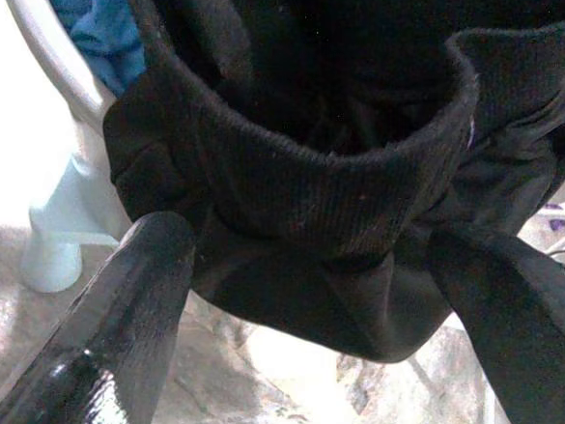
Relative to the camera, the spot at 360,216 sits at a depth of 7.4cm.
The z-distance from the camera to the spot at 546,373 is 6.2cm.
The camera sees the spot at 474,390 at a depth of 102.2cm.
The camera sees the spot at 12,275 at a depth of 60.2cm.
